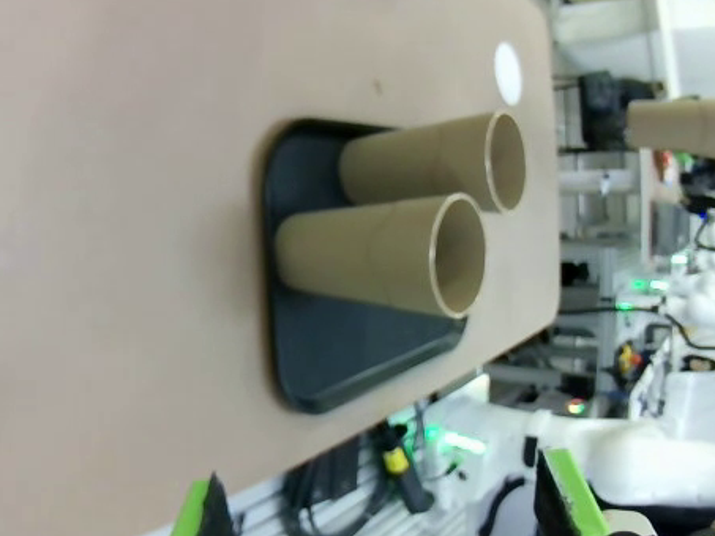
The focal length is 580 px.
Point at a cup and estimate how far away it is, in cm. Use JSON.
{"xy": [401, 254], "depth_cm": 37.9}
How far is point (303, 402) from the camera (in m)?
0.50
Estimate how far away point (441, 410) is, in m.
0.99
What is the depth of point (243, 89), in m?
0.44
